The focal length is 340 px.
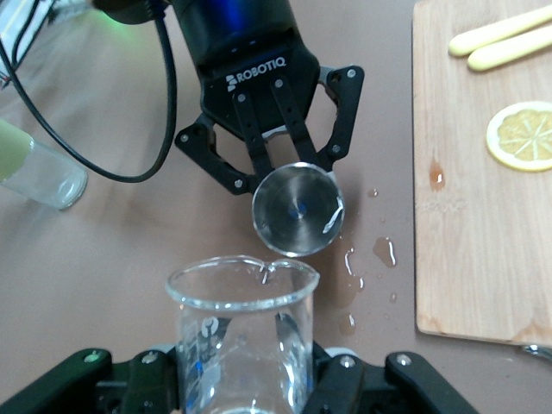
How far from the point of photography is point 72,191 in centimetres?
46.5

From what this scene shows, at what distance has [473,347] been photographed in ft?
0.736

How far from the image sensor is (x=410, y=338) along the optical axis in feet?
0.791

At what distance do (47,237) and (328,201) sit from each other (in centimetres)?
45.8

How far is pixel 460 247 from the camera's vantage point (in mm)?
237

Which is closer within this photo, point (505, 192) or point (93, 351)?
point (93, 351)

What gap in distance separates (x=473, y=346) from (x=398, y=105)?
221mm

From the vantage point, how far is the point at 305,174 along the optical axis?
6.69 inches

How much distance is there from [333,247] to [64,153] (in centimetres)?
47.8

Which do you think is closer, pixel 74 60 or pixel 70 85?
pixel 70 85

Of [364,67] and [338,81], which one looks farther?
[364,67]

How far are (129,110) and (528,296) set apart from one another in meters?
0.536

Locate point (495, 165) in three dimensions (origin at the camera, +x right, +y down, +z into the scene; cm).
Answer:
(16.4, -3.3, 25.0)

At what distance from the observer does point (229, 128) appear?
208 millimetres

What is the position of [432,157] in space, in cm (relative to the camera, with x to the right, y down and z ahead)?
(12.7, -4.2, 27.3)

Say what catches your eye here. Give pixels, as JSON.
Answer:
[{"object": "glass", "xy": [242, 333]}]

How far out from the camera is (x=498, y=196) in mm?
241

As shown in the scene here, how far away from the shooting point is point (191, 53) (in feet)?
0.655
